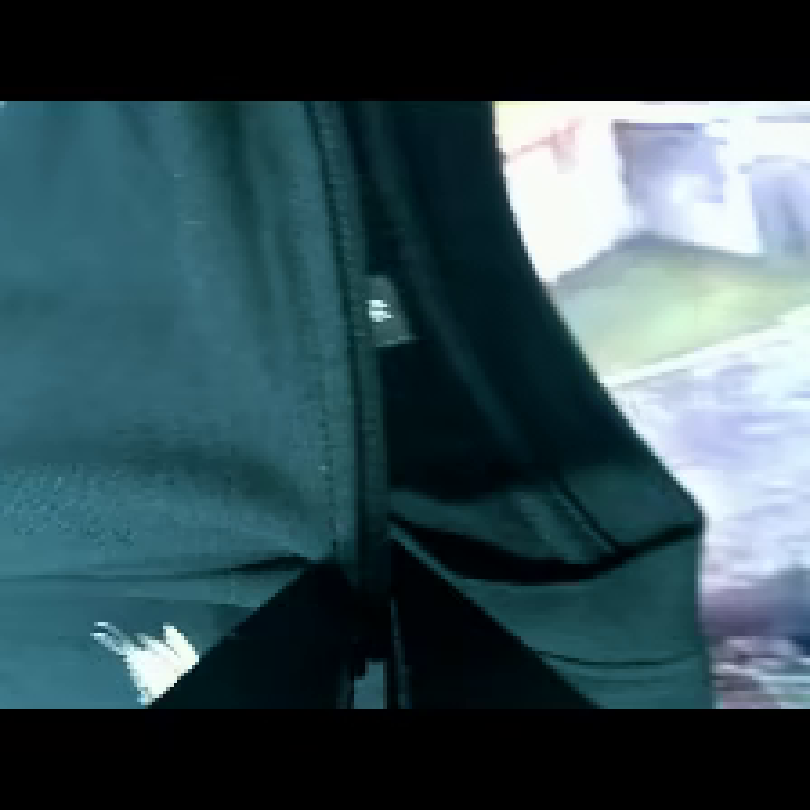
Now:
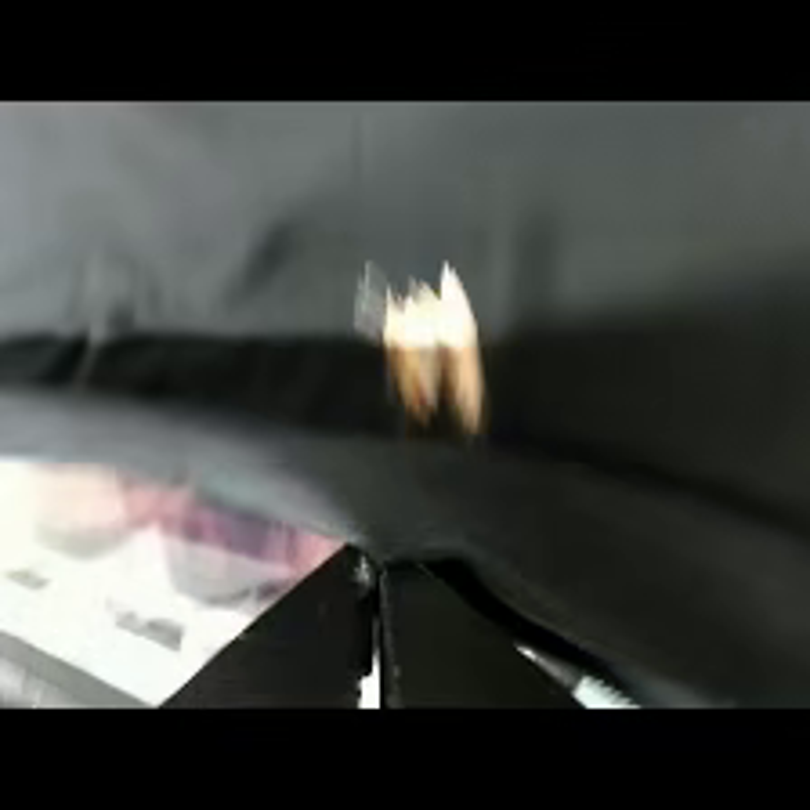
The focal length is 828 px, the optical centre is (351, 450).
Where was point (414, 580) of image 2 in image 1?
on the gripper
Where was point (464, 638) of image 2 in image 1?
on the gripper
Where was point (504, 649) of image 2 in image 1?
on the gripper
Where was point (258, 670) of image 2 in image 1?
on the gripper
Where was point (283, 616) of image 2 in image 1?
on the gripper
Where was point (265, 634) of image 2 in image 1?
on the gripper
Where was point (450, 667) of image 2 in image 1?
on the gripper
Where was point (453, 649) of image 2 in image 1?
on the gripper
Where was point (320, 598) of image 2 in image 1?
on the gripper
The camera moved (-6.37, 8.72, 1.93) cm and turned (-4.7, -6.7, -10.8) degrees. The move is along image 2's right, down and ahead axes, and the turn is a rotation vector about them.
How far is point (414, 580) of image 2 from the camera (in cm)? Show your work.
Match in image 1: it moves with the camera, so can't triangulate
Depth ≈ 17.0 cm
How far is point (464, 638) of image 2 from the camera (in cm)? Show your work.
Match in image 1: it moves with the camera, so can't triangulate
Depth ≈ 14.3 cm
